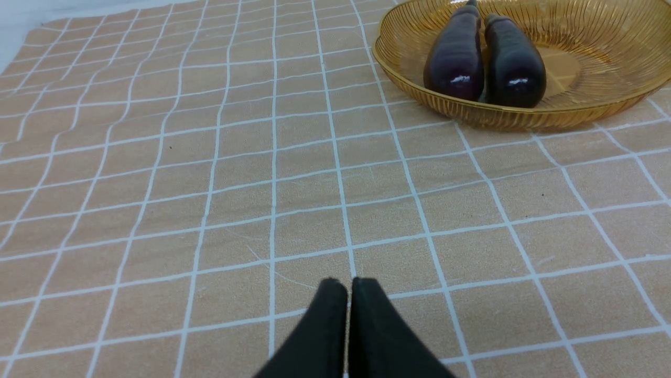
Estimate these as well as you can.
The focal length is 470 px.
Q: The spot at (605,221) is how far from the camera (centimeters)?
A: 28.9 cm
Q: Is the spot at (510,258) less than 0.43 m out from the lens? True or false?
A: true
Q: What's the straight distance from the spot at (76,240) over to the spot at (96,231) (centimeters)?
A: 1.4 cm
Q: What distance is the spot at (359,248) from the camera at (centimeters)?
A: 29.2 cm
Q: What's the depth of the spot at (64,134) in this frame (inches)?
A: 17.0 in
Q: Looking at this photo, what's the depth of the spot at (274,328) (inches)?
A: 10.1 in
